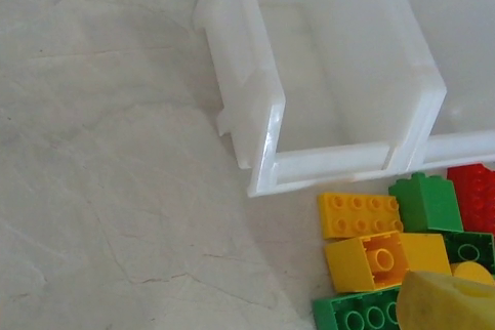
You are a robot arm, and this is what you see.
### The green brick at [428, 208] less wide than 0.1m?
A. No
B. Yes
B

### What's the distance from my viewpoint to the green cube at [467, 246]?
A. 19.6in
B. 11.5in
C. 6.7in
B

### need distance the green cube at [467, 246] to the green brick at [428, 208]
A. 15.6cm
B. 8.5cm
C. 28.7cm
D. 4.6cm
D

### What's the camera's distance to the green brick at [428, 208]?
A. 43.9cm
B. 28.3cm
B

